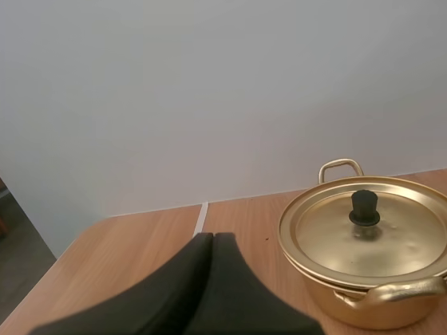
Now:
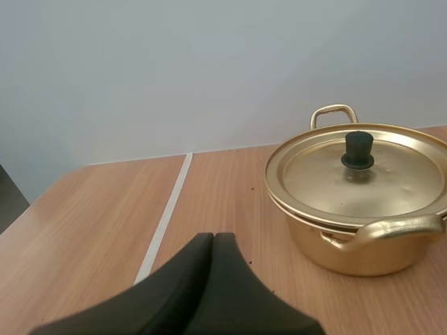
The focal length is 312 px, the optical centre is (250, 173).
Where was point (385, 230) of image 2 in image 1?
[392, 294]
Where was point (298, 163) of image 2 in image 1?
[310, 219]
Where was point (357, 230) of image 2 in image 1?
[367, 291]
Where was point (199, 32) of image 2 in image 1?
[212, 95]
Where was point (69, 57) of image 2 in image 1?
[95, 121]
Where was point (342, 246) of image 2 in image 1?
[354, 305]
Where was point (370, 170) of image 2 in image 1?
[377, 226]
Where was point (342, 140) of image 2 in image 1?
[350, 194]
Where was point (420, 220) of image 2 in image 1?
[423, 283]
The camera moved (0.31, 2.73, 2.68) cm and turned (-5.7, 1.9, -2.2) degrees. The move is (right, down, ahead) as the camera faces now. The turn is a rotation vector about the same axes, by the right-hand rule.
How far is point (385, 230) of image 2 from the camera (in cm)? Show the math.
Match in image 1: (392, 294)
Lens distortion: small
Without the rotation = (392, 294) rotated by (5.7, -1.9, 2.2) degrees = (371, 263)
Disparity in y = 263 - 230 = 33 px
Pixels from centre = 263 - 173 = 90 px
Depth = (focal length * move down - pixels from centre * move ahead) / disparity = (312 * 2.73 - 90 * 2.68) / 33 = (851.76 - 241.2) / 33 = 610.56 / 33 = 18.5 cm
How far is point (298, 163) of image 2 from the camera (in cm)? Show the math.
Match in image 1: (310, 219)
Lens distortion: small
Without the rotation = (310, 219) rotated by (5.7, -1.9, 2.2) degrees = (298, 190)
Disparity in y = 190 - 163 = 27 px
Pixels from centre = 190 - 173 = 17 px
Depth = (focal length * move down - pixels from centre * move ahead) / disparity = (312 * 2.73 - 17 * 2.68) / 27 = (851.76 - 45.56) / 27 = 806.2 / 27 = 29.9 cm
